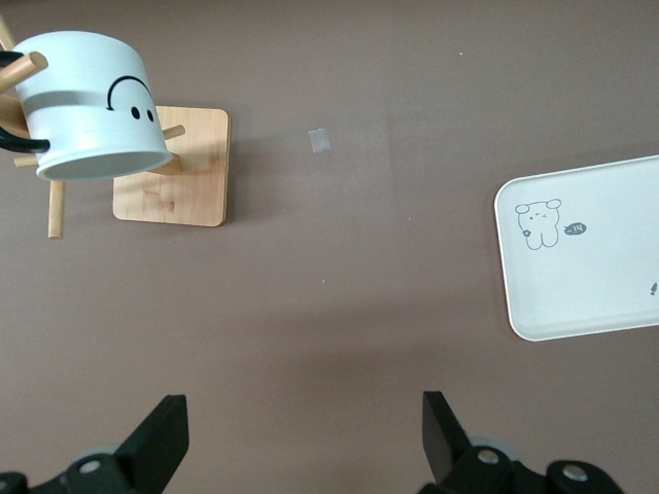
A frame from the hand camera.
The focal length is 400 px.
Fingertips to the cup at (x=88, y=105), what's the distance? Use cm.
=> 24.9 centimetres.
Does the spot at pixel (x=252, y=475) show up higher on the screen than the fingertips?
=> No.
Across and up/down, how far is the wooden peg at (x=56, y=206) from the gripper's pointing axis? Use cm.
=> Left 21.7 centimetres / up 8.5 centimetres.
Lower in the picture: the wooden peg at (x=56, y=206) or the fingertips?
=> The fingertips.
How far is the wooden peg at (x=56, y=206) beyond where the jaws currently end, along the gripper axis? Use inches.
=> 6.6 inches.
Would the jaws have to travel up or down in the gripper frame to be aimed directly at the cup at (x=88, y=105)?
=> Up.
